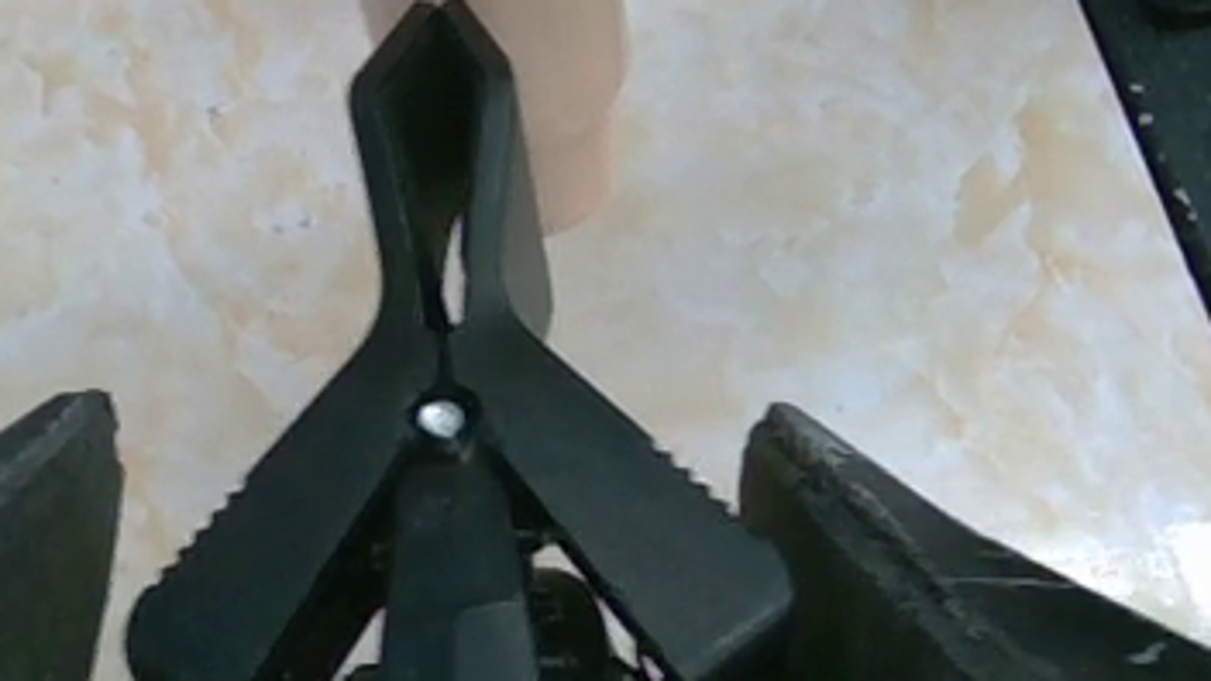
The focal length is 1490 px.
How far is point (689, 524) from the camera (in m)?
0.115
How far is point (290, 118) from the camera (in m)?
0.438
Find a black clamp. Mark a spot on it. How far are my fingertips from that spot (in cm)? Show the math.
Where the fingertips would meet: at (412, 445), depth ≈ 14.9 cm
Black clamp: at (455, 466), depth ≈ 12.2 cm
Ahead = object depth - fingertip depth = 12.2 - 14.9 = -2.7 cm
Right of the fingertips ≈ 0.4 cm
Down from the fingertips ≈ -0.2 cm
Straight-line distance = √(ahead² + right² + down²) = √((-2.7)² + 0.4² + (-0.2)²) = 2.7 cm
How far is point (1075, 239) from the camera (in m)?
0.376
